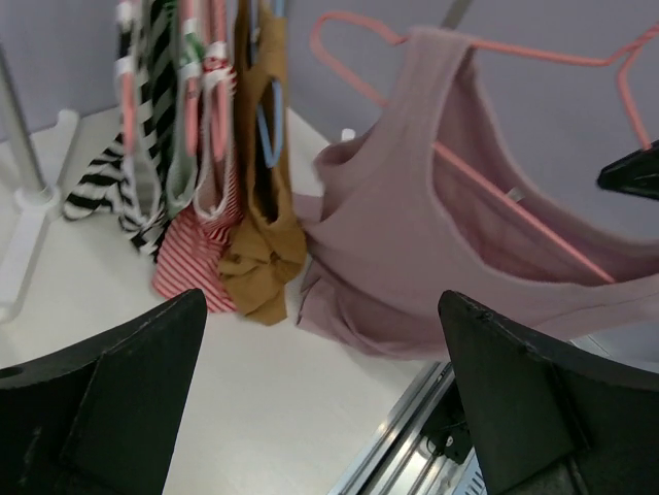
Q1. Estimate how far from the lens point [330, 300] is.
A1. about 61.9 cm

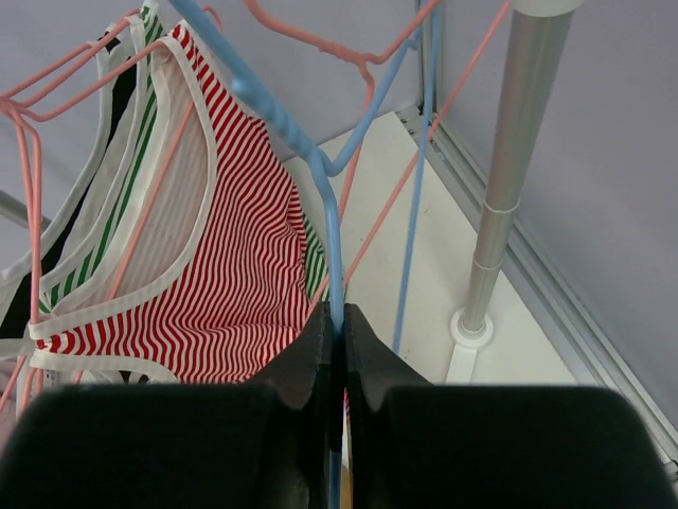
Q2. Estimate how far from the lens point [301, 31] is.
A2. about 54.7 cm

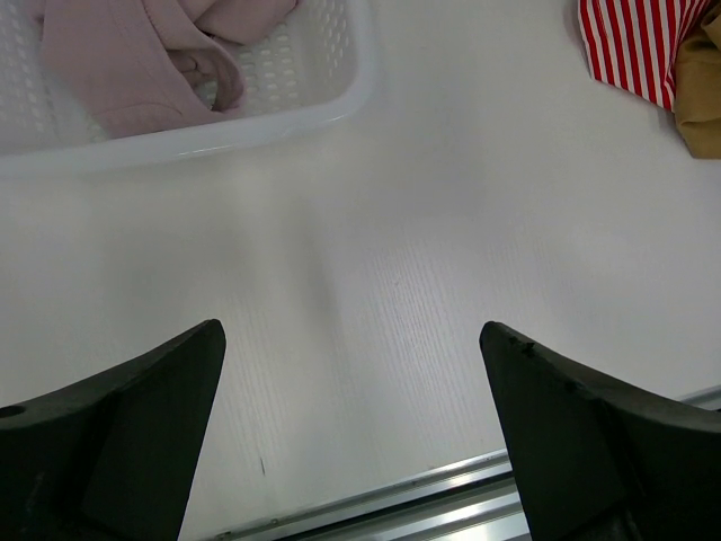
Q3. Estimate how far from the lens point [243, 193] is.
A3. about 35.5 cm

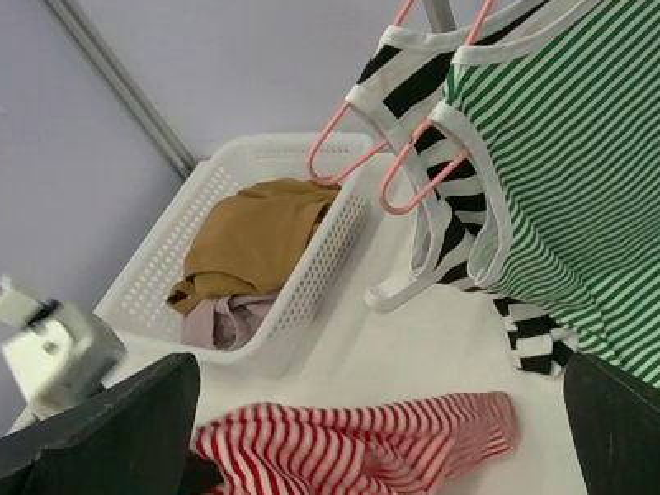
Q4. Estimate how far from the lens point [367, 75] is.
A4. about 41.4 cm

